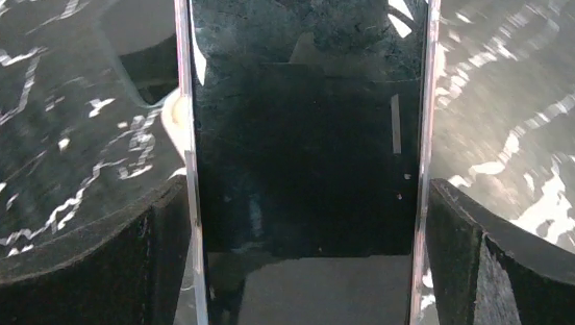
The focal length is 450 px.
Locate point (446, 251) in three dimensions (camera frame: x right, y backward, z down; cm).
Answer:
(4.1, -11.6, 2.3)

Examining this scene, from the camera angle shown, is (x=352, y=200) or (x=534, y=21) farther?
(x=534, y=21)

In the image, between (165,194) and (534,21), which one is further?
(534,21)

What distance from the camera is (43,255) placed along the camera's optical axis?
89 mm

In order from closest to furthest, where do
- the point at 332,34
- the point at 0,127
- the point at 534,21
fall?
the point at 332,34 → the point at 534,21 → the point at 0,127

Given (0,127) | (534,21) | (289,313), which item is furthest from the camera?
(0,127)

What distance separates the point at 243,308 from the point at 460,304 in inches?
2.92

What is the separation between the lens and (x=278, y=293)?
149 mm

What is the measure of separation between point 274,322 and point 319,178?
52 millimetres

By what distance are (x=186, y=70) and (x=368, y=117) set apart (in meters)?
0.06

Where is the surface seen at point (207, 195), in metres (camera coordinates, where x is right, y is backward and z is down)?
(-0.024, -0.142, 0.010)

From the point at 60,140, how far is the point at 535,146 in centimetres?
28.3

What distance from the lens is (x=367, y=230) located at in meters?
0.14

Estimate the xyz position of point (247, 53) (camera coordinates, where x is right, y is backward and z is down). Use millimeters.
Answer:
(-11, -130, -31)

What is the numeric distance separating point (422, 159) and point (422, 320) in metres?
0.14

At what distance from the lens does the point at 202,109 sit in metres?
0.14

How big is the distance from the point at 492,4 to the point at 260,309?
19.2 cm

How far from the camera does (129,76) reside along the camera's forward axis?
0.936ft

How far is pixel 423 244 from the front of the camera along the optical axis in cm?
14.3

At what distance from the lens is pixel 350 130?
0.433ft

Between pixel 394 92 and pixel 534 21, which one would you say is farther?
pixel 534 21

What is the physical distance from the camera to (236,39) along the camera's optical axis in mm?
129

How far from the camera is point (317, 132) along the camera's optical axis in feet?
0.44
